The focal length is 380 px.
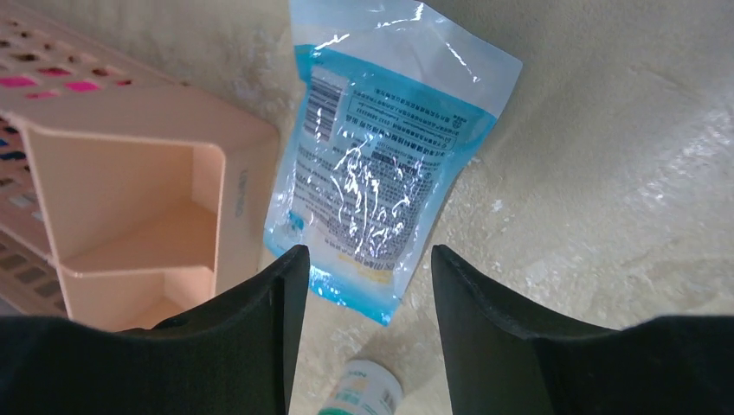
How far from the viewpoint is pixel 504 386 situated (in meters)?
0.068

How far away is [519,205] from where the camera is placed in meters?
0.171

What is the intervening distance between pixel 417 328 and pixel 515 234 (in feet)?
0.290

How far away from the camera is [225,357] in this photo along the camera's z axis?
0.066m

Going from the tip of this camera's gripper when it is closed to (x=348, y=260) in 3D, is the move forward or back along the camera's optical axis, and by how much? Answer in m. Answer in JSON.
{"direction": "forward", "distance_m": 0.060}

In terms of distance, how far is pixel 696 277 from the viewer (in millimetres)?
154

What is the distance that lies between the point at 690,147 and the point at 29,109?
0.262 metres

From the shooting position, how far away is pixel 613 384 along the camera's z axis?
4.3 cm

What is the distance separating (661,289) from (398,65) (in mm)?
148

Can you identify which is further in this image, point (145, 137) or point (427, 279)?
point (427, 279)

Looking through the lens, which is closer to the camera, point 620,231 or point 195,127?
point 620,231

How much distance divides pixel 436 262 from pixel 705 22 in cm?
11.8

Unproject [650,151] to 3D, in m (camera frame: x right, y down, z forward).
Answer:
(0.105, -0.024, 0.142)

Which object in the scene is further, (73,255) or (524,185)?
(73,255)

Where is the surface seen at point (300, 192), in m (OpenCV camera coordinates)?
(-0.039, -0.011, 0.201)

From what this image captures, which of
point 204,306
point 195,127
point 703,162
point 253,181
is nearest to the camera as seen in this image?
point 204,306

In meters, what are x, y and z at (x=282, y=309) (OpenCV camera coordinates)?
(-0.025, 0.027, 0.105)

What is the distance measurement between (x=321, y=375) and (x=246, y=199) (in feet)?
0.523

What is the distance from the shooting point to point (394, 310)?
22.9cm

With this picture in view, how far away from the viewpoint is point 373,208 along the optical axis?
7.36 inches

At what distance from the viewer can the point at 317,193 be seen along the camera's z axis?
195 millimetres

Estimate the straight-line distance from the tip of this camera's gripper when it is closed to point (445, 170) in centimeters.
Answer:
5.1

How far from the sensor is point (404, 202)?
0.180 metres

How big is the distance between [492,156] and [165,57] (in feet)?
0.644

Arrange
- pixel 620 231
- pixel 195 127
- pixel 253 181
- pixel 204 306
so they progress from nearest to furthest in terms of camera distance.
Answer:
pixel 204 306, pixel 620 231, pixel 195 127, pixel 253 181

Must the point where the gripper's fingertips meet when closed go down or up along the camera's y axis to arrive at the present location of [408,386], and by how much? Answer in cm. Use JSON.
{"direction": "down", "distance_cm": 10.2}

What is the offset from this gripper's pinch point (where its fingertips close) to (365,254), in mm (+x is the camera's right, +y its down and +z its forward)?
(-3, 7, 54)
